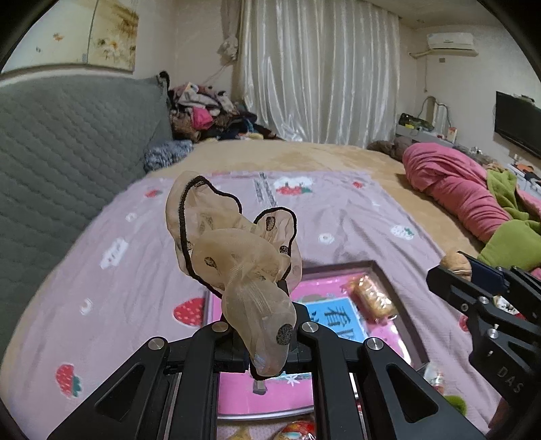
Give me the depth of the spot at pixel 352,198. Roughly 62 centimetres.
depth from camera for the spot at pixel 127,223 I'd say 47 centimetres.
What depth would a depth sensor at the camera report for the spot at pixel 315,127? Its depth is about 226 centimetres.
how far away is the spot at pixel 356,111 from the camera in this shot About 220 centimetres from the camera.
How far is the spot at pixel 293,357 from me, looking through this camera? About 7 centimetres.
